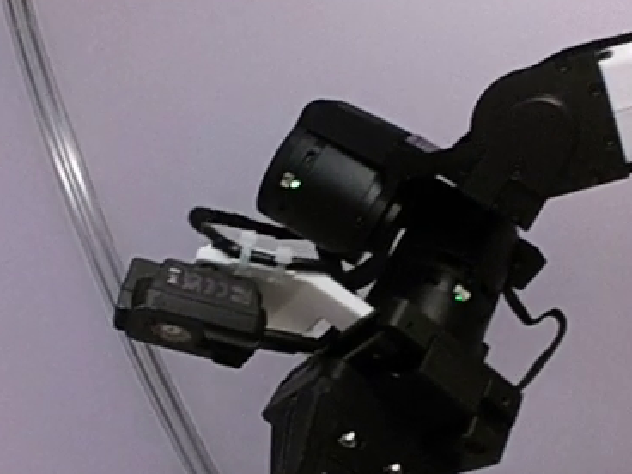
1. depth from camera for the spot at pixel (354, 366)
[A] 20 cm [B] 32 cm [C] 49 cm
A
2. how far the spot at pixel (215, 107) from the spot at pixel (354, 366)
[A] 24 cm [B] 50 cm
B
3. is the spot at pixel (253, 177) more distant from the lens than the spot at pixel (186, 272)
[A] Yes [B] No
A
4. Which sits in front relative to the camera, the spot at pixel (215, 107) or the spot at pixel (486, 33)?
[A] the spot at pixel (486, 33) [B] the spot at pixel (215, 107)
A
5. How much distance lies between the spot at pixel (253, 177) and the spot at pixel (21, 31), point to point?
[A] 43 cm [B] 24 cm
A
